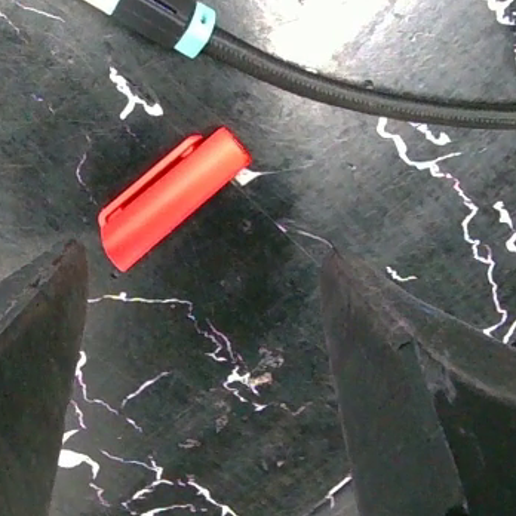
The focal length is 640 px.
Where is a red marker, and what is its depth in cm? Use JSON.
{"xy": [206, 160], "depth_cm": 14.8}
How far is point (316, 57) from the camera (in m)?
0.155
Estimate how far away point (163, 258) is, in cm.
16.9
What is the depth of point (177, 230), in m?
0.166
